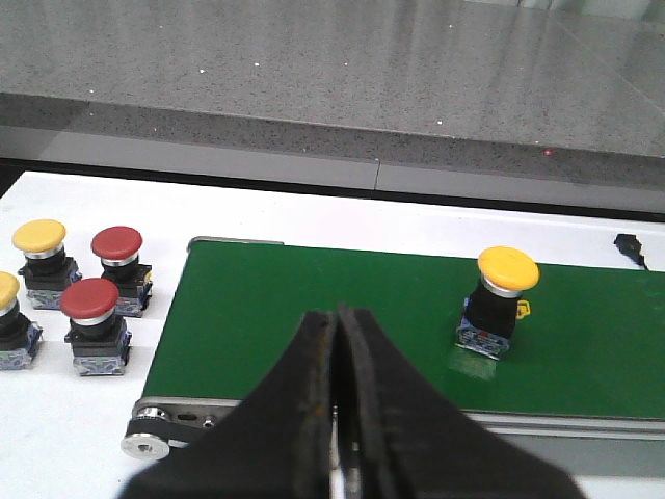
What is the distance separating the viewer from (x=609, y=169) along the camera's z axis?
1.938ft

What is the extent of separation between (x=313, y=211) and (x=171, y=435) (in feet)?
1.100

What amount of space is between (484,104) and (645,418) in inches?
16.51

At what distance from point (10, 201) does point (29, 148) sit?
0.075 m

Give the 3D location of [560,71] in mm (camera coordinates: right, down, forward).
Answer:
(344, -235, 779)

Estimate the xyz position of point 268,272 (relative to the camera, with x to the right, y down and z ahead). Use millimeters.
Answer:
(-52, 37, 407)

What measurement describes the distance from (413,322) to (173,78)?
1.394 feet

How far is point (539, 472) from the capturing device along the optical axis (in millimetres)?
59

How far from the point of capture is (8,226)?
20.53 inches

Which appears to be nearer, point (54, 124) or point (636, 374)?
point (636, 374)

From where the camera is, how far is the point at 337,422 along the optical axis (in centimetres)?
11.8

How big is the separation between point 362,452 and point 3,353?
1.309 feet

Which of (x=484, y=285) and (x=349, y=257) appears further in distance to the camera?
(x=349, y=257)

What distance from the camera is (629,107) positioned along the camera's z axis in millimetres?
685

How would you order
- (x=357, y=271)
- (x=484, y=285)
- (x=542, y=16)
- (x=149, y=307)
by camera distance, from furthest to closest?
(x=542, y=16), (x=149, y=307), (x=357, y=271), (x=484, y=285)

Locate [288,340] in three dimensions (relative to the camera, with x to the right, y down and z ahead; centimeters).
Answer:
(-3.2, 8.0, 35.6)

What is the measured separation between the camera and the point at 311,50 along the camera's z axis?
2.438ft

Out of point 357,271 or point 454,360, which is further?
point 357,271

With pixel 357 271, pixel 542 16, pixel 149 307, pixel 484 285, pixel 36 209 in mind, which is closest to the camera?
pixel 484 285

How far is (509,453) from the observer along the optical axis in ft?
0.205

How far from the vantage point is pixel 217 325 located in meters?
0.359

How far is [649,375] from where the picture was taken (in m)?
0.361

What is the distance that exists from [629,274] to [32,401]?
1.604ft
